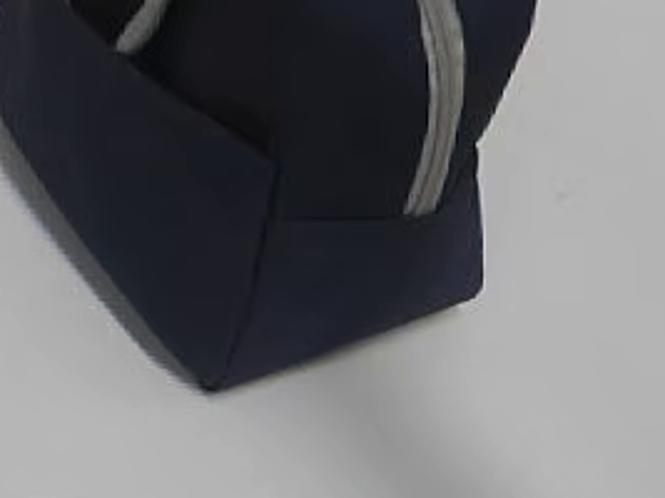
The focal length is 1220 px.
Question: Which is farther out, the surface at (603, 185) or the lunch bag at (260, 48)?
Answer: surface at (603, 185)

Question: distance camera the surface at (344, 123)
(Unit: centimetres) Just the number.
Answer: 42.3

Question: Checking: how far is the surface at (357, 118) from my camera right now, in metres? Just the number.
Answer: 0.424

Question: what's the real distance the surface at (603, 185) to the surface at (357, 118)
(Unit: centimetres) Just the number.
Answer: 24.6

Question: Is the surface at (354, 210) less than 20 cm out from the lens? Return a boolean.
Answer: false

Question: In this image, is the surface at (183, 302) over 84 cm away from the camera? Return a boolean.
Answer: false

